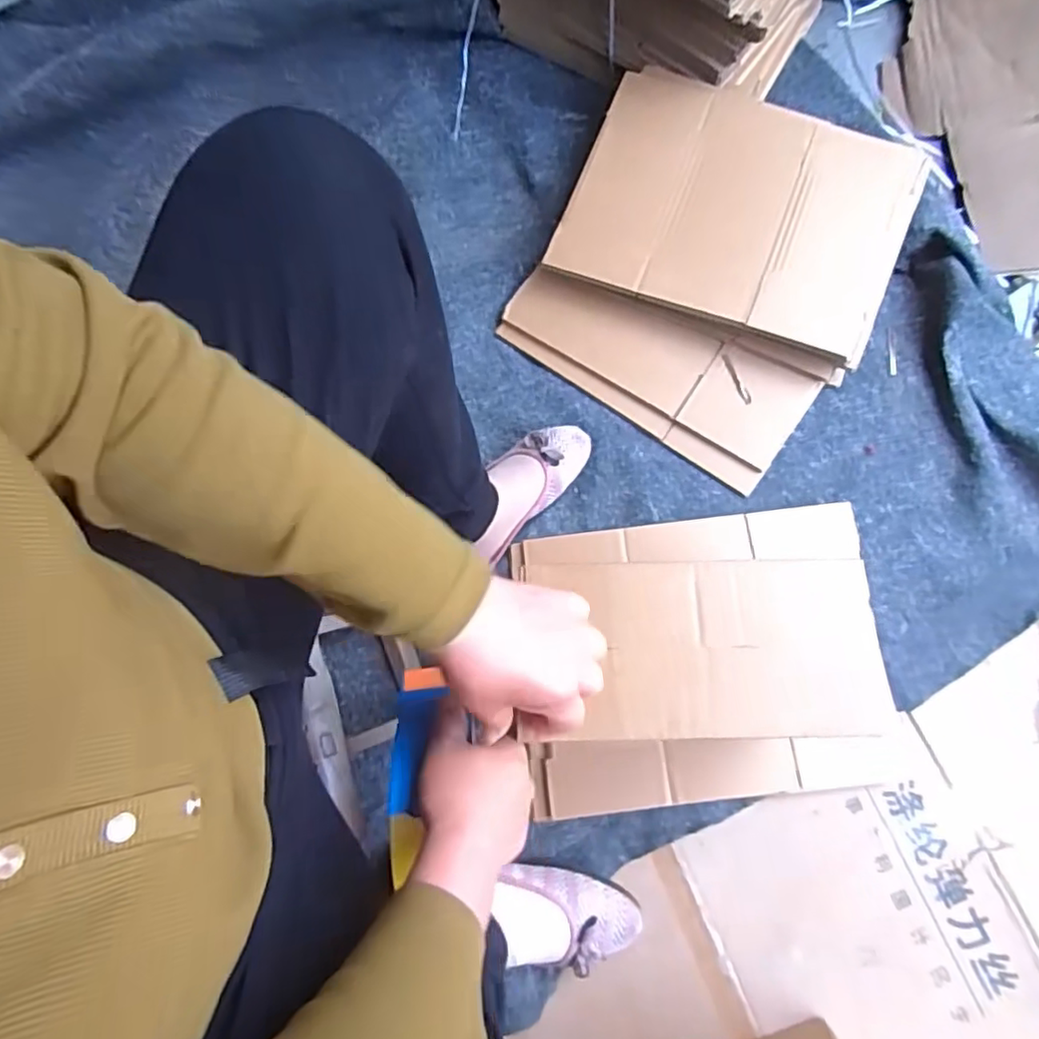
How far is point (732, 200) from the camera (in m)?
0.754
